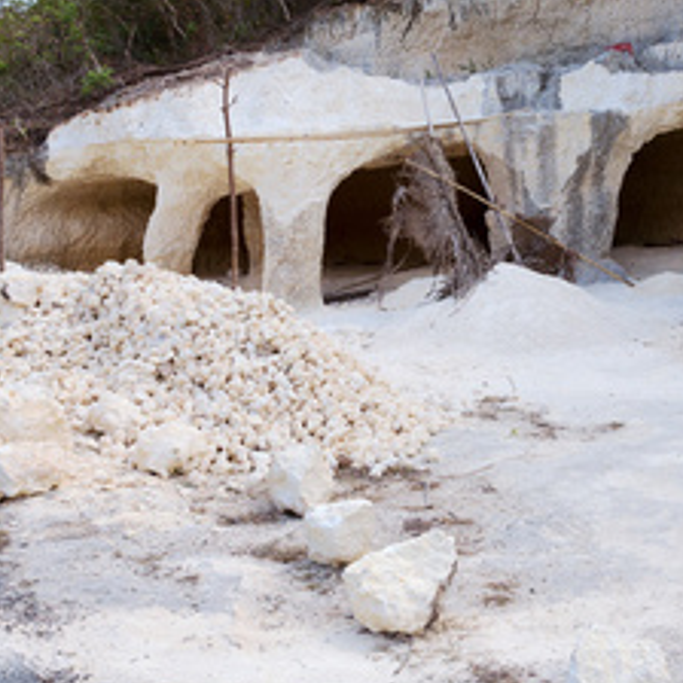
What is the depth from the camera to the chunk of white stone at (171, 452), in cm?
410.9
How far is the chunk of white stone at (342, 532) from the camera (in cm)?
301.2
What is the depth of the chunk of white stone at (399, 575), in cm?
253.7
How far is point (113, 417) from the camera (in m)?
4.355
